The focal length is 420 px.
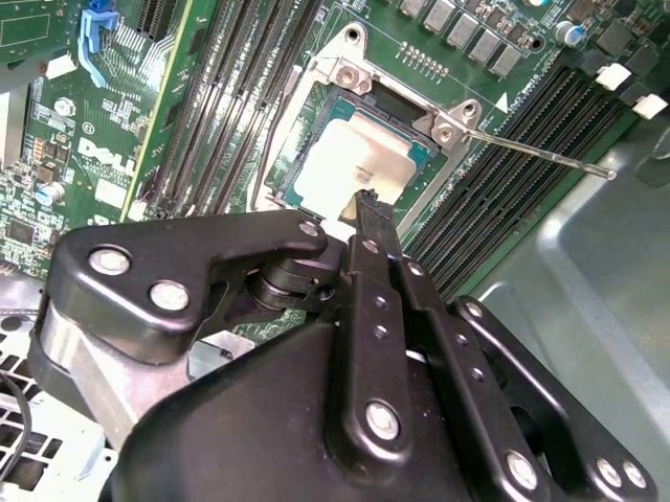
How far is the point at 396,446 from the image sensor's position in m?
0.06

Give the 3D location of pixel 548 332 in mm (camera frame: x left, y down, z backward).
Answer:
(-89, 35, -171)

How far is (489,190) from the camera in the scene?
0.609 feet

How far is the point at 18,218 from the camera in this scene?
0.679 feet

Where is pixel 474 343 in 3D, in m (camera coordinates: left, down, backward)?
(-0.034, 0.023, -0.100)

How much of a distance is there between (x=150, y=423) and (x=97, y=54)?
0.533 ft

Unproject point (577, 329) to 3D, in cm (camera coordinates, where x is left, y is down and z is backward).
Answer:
(-9.4, 3.2, -15.9)

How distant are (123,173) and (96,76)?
5.0 cm

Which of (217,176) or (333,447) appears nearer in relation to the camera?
(333,447)

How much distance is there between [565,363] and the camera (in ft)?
0.51

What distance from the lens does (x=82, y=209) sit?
0.20 metres

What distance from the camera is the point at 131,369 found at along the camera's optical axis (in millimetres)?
69

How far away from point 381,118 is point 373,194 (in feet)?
0.10

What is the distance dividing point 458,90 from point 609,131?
0.07 metres

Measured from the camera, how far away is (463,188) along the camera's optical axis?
0.610 ft

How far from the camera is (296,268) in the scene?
0.11 m

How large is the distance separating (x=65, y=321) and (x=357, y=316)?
0.05m

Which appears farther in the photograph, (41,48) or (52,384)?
(41,48)

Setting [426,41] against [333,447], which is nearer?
[333,447]

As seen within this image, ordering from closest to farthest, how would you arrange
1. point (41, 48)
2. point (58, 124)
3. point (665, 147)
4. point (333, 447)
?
1. point (333, 447)
2. point (41, 48)
3. point (665, 147)
4. point (58, 124)

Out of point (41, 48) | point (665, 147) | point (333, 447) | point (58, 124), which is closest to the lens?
point (333, 447)

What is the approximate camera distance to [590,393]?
0.14m

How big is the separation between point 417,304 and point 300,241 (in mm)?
35
